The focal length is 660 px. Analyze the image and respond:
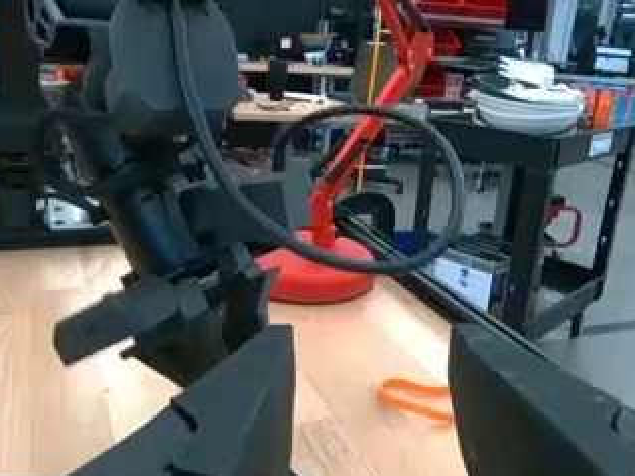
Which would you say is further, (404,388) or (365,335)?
(365,335)

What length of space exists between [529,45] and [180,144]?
508.2cm

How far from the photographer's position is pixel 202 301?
32.9cm

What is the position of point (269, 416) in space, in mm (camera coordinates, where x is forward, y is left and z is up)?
(79, 6, -21)

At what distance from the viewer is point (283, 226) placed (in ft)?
1.117

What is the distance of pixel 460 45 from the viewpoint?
4921mm

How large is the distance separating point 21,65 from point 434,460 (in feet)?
1.641

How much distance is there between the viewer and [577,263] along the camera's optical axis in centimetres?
262.1

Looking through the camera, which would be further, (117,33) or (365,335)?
(365,335)

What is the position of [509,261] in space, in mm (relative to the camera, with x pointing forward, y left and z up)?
(2033, -591, -72)

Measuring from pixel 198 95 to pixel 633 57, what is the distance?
619.2cm

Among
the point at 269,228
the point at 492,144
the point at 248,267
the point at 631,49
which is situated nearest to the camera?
the point at 269,228

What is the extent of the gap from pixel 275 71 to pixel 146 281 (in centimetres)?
249.4

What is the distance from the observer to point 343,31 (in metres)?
4.806

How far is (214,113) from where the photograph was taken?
297 mm

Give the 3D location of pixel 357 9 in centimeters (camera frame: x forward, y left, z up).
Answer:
(486.7, -29.7, 170.7)

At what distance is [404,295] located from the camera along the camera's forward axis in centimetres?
63.8

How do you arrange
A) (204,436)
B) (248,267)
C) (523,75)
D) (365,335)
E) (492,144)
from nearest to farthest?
(204,436) < (248,267) < (365,335) < (492,144) < (523,75)

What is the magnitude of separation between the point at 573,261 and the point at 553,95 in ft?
3.040

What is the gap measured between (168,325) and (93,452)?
0.118 metres

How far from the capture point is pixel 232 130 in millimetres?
2481

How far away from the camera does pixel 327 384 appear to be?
46.8 centimetres

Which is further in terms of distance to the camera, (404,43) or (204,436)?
(404,43)
